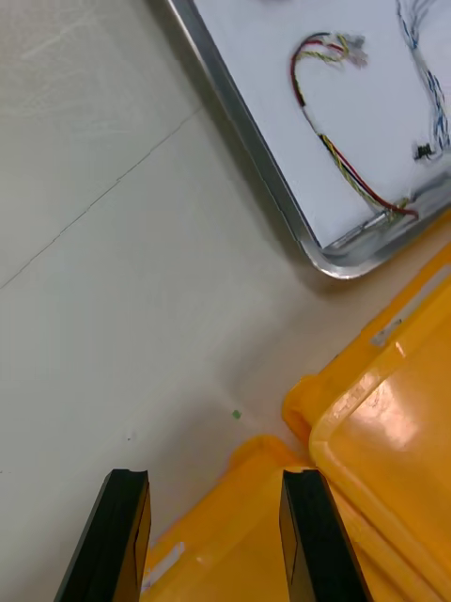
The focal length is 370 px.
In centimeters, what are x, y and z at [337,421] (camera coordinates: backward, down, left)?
(-24.0, 7.9, -7.8)

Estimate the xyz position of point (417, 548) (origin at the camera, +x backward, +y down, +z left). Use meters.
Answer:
(-0.265, 0.179, -0.145)

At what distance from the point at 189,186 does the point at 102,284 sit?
95 millimetres

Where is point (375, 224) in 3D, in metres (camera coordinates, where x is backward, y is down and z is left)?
(-0.303, -0.063, -0.130)

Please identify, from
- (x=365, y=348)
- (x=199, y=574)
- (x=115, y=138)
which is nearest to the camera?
(x=199, y=574)

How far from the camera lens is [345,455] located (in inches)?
12.55

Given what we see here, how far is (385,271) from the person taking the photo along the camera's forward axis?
0.311 m

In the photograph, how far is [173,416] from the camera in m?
0.282

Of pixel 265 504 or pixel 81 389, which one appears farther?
pixel 81 389

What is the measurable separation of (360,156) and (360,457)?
0.835 feet

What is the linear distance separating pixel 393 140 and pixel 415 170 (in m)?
0.032

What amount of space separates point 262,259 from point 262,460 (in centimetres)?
15.1

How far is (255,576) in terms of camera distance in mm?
311

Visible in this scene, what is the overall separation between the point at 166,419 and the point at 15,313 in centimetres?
13.2

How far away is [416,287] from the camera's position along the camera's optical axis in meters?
0.295

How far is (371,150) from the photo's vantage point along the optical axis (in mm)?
297

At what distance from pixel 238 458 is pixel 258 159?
0.757 ft

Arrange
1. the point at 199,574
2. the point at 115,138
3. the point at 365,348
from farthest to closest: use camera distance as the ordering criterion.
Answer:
the point at 365,348
the point at 115,138
the point at 199,574

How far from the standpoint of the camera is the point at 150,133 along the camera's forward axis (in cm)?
26.4

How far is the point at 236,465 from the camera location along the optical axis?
0.294m

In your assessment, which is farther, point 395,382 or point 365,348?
point 395,382

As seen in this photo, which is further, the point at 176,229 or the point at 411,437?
the point at 411,437

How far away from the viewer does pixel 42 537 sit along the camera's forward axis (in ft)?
0.890
